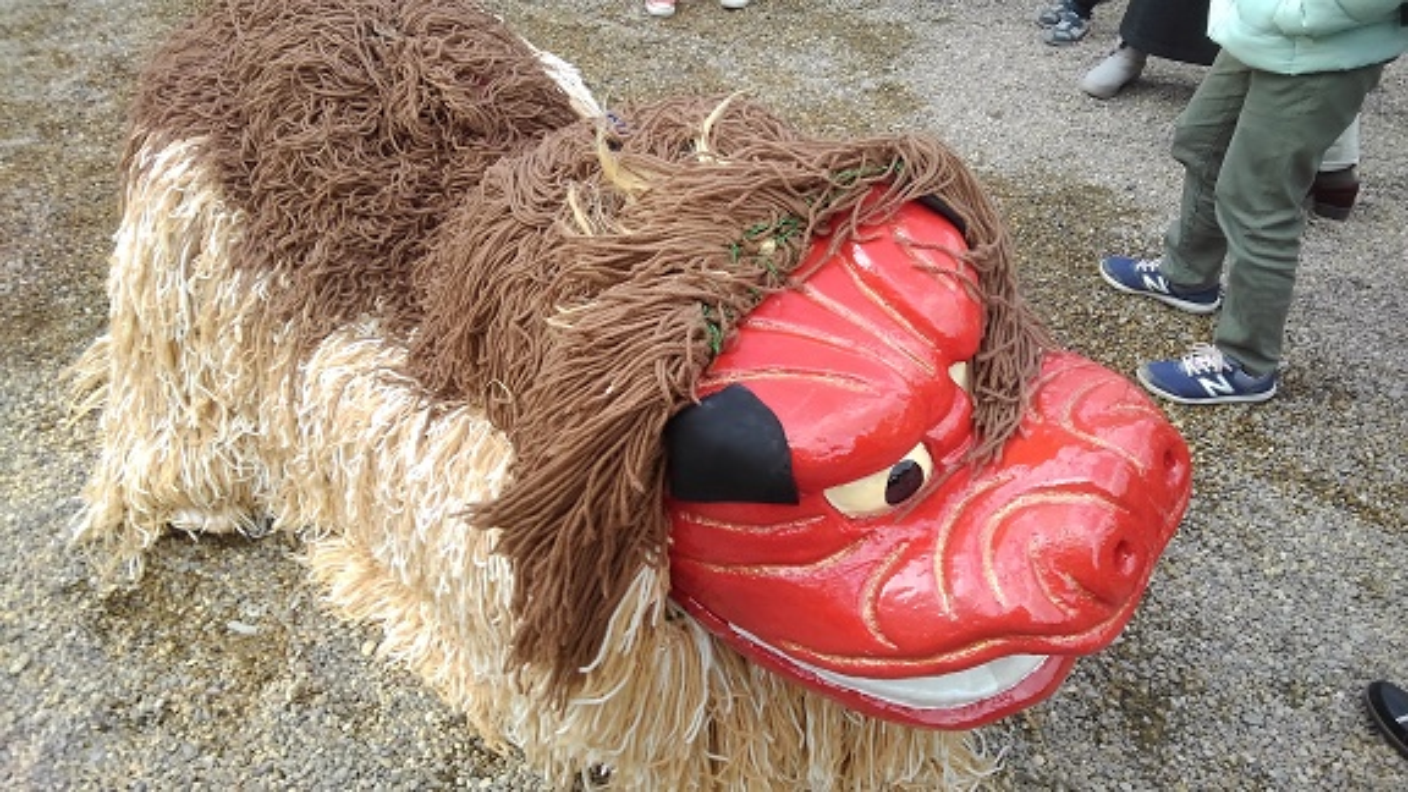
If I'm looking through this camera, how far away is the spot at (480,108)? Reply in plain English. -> From the viewpoint of this photo, the spot at (480,108) is 202cm away.
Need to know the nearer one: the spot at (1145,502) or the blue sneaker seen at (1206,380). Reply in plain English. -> From the camera's viewpoint, the closer of the spot at (1145,502) and the blue sneaker seen at (1206,380) is the spot at (1145,502).
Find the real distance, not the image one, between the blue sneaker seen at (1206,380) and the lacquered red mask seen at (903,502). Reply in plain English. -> Between the blue sneaker seen at (1206,380) and the lacquered red mask seen at (903,502), the distance is 140cm.
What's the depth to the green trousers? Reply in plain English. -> The z-distance from the camera to the green trousers is 270cm.
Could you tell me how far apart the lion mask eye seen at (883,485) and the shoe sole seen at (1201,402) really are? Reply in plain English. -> Between the lion mask eye seen at (883,485) and the shoe sole seen at (1201,402), the distance is 140cm.
